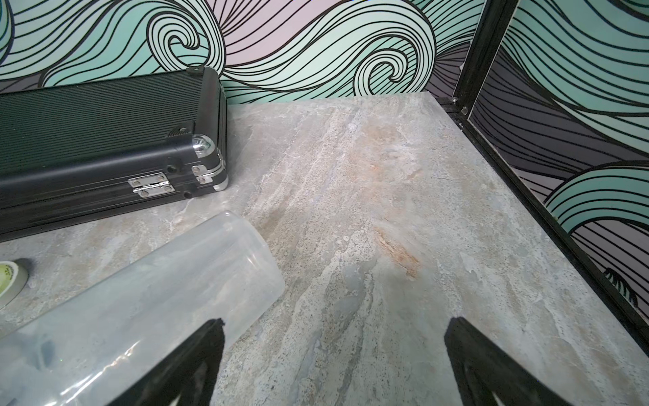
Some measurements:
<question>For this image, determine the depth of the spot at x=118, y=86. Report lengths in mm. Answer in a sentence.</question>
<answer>The camera is separated from the spot at x=118, y=86 by 311 mm.</answer>
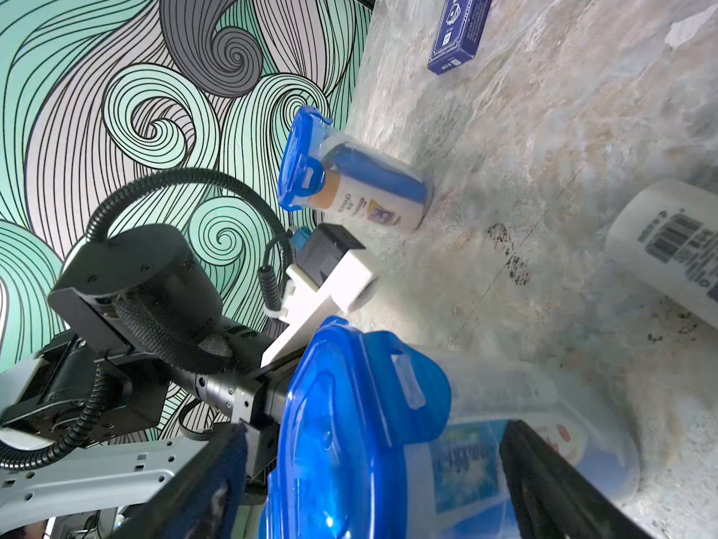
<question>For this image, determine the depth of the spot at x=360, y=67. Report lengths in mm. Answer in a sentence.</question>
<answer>The camera is separated from the spot at x=360, y=67 by 647 mm.</answer>
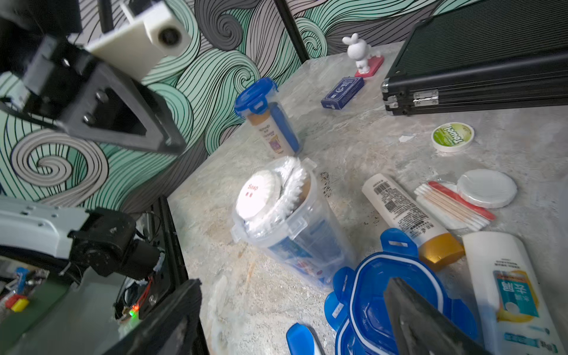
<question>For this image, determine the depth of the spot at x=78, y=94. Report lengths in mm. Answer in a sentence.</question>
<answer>The camera is separated from the spot at x=78, y=94 by 165 mm.</answer>
